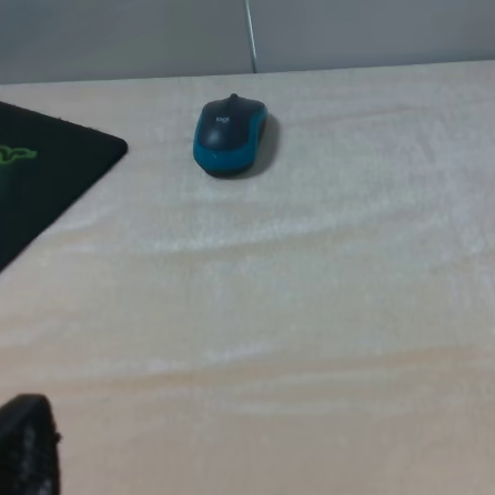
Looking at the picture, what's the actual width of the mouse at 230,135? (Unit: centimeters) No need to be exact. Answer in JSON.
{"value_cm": 5}
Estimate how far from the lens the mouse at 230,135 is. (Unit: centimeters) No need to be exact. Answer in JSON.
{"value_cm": 55}
